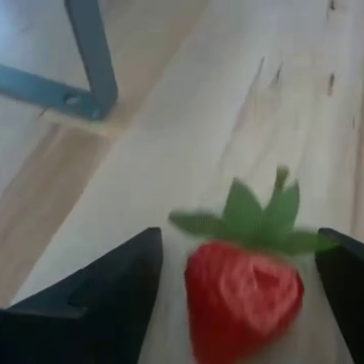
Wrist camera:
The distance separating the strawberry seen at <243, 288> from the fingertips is 3.0 cm.
